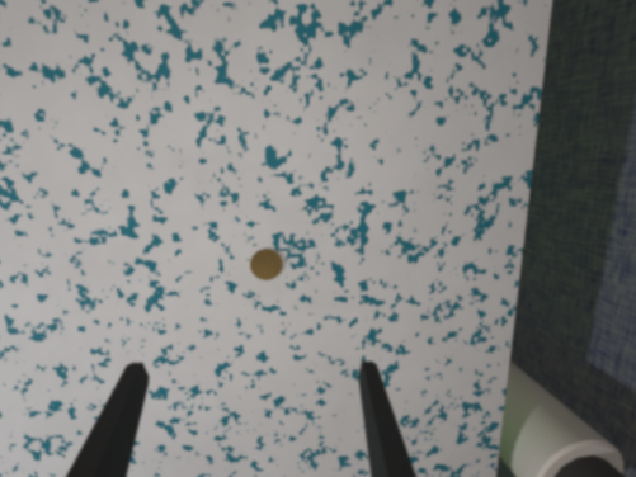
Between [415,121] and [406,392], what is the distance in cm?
22.8

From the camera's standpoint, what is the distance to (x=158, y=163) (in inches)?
9.94

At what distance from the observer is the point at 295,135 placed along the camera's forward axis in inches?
10.44

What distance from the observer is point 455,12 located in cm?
26.6

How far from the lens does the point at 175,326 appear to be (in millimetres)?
282

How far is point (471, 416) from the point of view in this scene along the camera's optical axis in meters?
0.352

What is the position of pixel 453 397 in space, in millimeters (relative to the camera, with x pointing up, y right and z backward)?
(-145, 121, -343)

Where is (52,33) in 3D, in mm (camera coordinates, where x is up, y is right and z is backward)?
(128, -167, -224)

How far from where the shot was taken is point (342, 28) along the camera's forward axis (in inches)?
10.05

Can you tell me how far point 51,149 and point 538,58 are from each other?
1.127ft

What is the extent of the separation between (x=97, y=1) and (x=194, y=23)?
60 millimetres

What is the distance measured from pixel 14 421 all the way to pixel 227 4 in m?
0.356

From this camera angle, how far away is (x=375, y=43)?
261 millimetres

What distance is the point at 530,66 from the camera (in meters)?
0.284
